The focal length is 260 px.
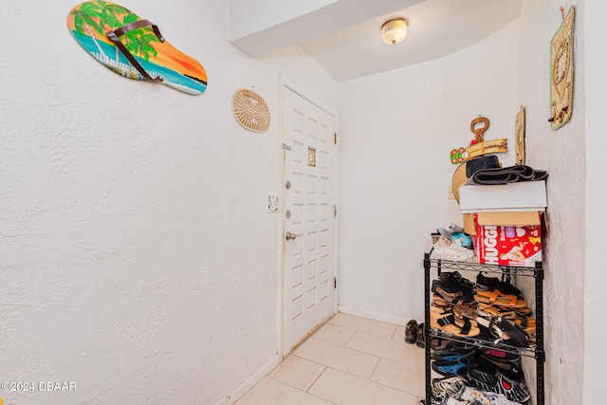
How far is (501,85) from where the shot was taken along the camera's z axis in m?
2.07

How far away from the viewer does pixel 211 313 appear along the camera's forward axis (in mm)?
1423

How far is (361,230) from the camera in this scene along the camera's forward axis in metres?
2.73

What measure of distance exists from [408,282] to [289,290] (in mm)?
1186

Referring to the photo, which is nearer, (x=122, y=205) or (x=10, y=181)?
(x=10, y=181)

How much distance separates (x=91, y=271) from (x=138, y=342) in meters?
0.38

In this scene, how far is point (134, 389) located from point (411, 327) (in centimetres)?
202

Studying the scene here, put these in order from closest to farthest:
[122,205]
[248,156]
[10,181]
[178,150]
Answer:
[10,181] → [122,205] → [178,150] → [248,156]

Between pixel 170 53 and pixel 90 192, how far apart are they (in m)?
0.71

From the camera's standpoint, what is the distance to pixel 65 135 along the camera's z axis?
35.5 inches

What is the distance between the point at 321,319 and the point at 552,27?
254 cm

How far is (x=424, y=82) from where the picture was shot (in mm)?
2418

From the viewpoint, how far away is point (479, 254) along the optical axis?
1.29 metres

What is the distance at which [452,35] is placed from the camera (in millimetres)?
2029

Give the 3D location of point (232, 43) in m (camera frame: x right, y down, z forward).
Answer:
(-0.42, -0.94, 1.53)

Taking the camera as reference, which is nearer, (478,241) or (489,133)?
(478,241)

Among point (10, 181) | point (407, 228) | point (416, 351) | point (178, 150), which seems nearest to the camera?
point (10, 181)

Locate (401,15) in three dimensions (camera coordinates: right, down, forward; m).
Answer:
(0.67, -1.28, 1.78)

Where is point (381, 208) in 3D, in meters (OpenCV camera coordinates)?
(0.79, 0.06, 2.62)

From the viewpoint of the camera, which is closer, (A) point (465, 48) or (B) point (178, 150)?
(B) point (178, 150)

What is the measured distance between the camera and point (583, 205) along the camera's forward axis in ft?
2.64

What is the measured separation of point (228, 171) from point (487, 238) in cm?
141

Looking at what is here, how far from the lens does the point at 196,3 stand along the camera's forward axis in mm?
1340
